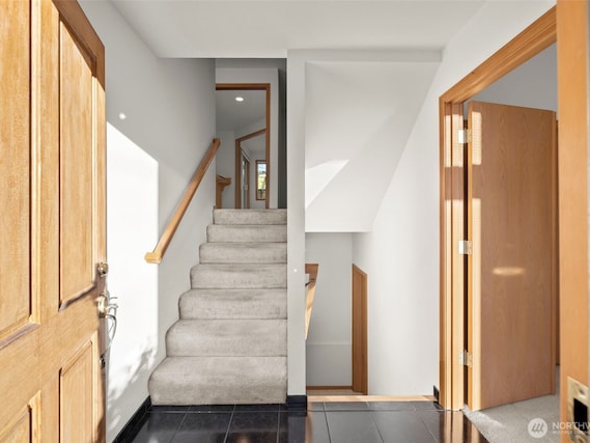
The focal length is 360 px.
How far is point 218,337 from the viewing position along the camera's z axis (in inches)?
102

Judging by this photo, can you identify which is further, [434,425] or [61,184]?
[434,425]

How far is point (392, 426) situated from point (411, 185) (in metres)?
1.76

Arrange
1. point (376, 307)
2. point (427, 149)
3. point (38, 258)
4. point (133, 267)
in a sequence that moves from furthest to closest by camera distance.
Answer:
1. point (376, 307)
2. point (427, 149)
3. point (133, 267)
4. point (38, 258)

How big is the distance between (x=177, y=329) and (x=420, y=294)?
72.5 inches

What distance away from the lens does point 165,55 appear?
2.45 metres

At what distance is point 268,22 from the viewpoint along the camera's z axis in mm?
2018

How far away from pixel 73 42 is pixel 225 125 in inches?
205

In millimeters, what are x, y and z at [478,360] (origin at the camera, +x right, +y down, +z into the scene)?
(1127, 855, 2225)

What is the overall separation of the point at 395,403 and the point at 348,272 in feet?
11.0

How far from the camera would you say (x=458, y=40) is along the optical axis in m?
2.13

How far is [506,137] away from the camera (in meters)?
2.24

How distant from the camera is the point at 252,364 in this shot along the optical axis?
8.01 feet

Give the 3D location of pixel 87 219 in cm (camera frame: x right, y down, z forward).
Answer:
(-73, -1, 126)

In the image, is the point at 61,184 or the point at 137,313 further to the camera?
the point at 137,313

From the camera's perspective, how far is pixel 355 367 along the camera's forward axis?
5.46 metres

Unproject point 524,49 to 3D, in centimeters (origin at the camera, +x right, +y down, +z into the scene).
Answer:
(102, -77, 161)

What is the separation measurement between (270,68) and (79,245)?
3870mm

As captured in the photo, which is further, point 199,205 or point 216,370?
point 199,205

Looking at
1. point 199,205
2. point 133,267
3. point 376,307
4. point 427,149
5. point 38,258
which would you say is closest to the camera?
point 38,258

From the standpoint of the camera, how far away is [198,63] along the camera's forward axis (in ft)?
11.2

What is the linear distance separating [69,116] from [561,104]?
1.26 meters

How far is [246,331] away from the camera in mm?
2623
